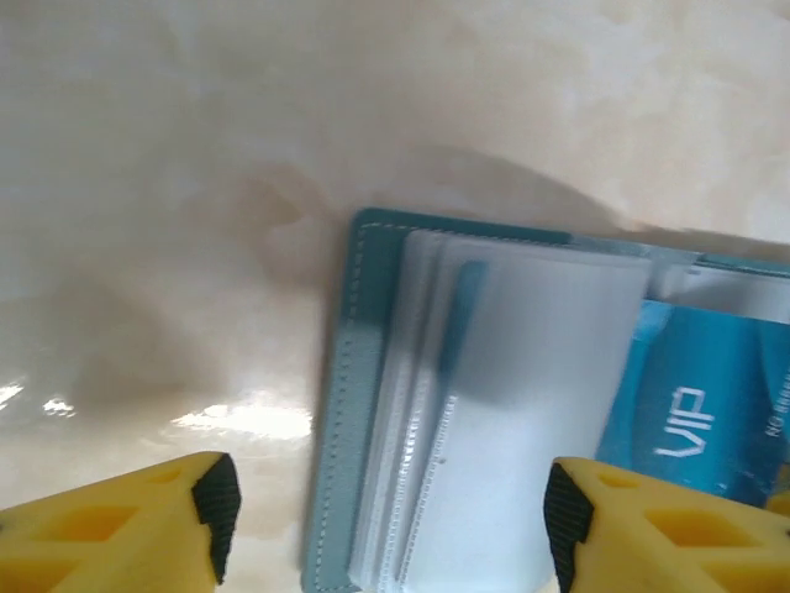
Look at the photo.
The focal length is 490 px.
<question>If the blue VIP credit card near <698, 419> were shoved to the right across the picture, would it head toward the edge or the middle?</question>
<answer>The edge</answer>
<question>Between saying the blue VIP credit card near <698, 419> is on the photo's right and saying it is on the photo's left, which is accurate, the second or the first?</question>
<answer>The first</answer>
